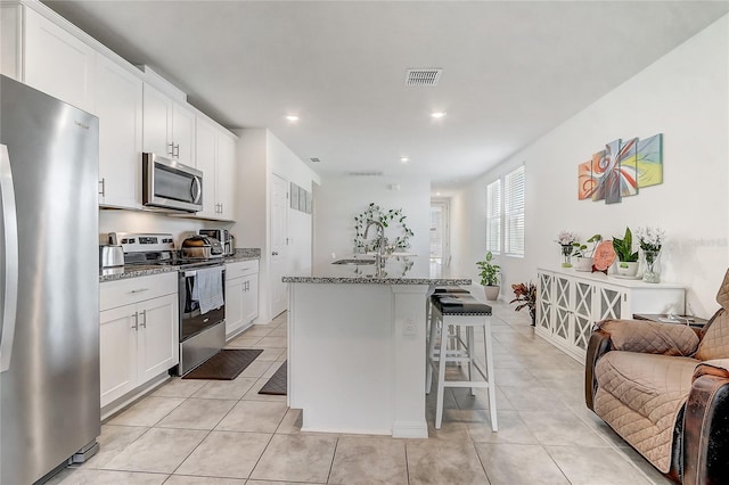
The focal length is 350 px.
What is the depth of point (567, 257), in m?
3.94
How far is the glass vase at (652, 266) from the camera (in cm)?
275.2
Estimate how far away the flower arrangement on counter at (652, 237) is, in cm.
284.0
